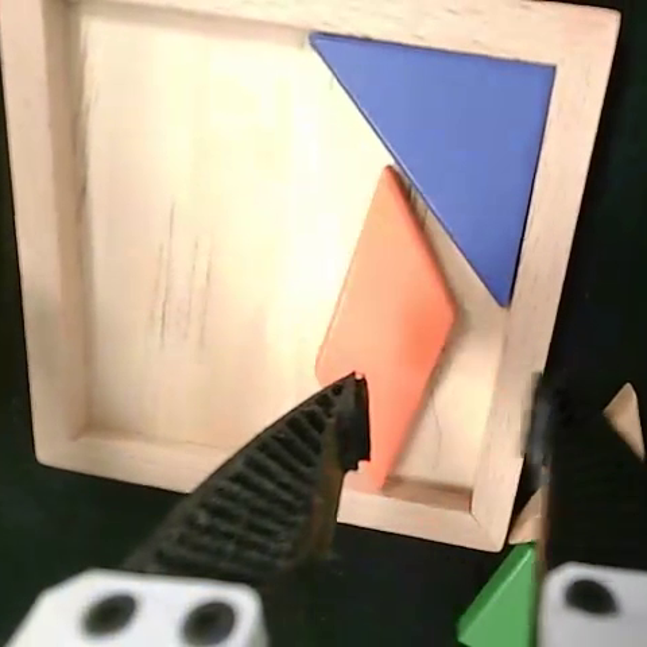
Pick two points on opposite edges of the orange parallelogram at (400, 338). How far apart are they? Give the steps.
Real size ≈ 2.9 cm
Endpoints: (334, 315), (442, 353)
Size in pixels = √((442 - 334)² + (353 - 315)²) = 114 px
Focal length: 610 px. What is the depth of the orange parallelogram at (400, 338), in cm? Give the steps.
Distance from the camera = focal length · real size / size in pixels = 610 · 2.9 / 114 = 15.5 cm
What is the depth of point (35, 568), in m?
0.195
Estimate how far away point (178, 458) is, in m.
0.173
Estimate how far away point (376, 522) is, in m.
0.170
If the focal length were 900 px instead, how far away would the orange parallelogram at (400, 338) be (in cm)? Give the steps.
Distance from the camera = focal length · real size / size in pixels = 900 · 2.9 / 114 = 22.9 cm
